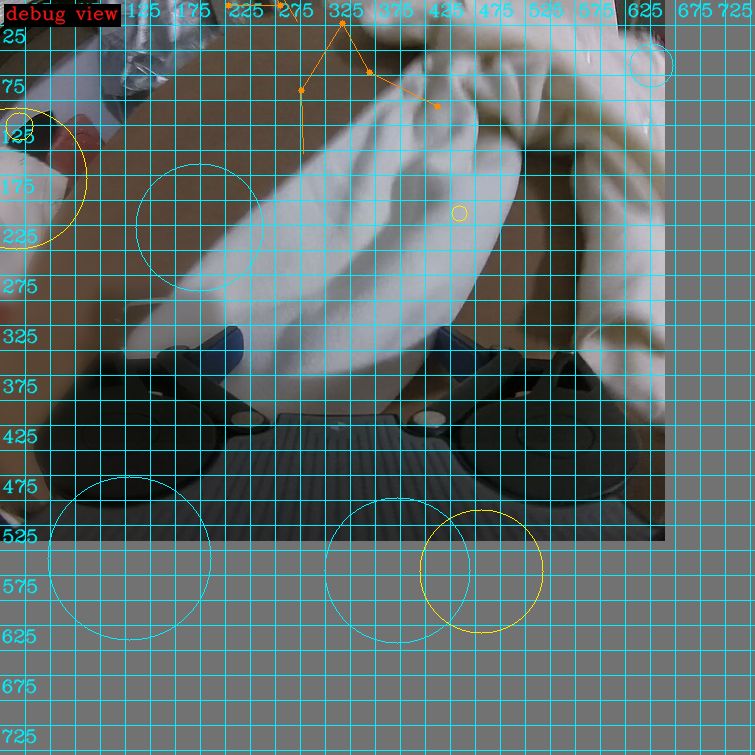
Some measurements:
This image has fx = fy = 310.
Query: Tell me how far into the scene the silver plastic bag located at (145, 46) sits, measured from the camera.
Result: 53.1 centimetres.
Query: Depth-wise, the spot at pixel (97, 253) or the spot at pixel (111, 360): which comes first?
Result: The spot at pixel (111, 360).
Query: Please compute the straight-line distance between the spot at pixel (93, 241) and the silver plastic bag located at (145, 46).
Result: 66.9 centimetres.
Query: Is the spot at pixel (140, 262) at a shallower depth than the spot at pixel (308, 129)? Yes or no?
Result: Yes.
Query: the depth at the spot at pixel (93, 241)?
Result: 25.0 centimetres.
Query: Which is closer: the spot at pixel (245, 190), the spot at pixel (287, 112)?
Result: The spot at pixel (245, 190).
